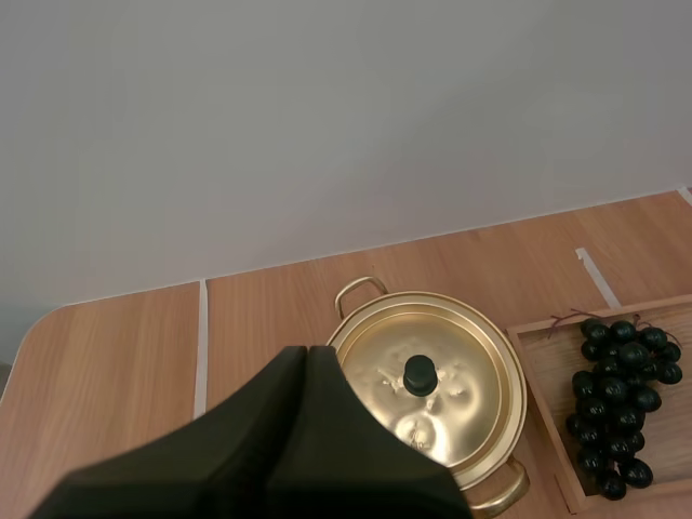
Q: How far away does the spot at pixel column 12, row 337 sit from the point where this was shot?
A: 0.557 m.
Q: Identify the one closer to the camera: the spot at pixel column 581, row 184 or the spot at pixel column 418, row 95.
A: The spot at pixel column 418, row 95.
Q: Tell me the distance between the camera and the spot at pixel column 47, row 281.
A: 0.479 m.
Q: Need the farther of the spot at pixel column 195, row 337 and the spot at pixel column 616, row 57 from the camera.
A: The spot at pixel column 195, row 337.
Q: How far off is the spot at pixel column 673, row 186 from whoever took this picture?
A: 0.529 m.
